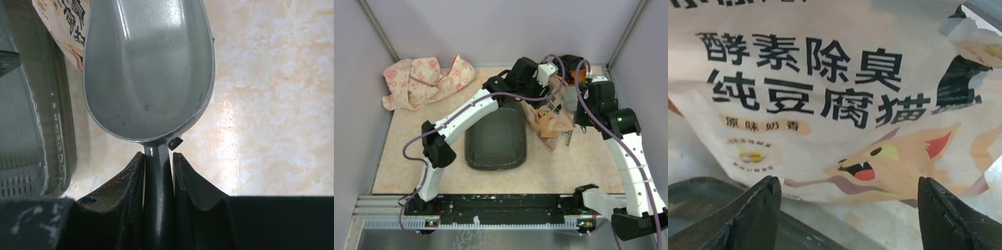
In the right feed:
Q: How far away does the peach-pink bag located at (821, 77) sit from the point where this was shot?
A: That's 195 mm.
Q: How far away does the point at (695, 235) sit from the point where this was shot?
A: That's 89 mm.
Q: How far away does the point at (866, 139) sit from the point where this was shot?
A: That's 226 mm.
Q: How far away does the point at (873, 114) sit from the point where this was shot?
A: That's 203 mm.
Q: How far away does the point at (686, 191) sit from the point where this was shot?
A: That's 311 mm.
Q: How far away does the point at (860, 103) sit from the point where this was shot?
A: That's 201 mm.
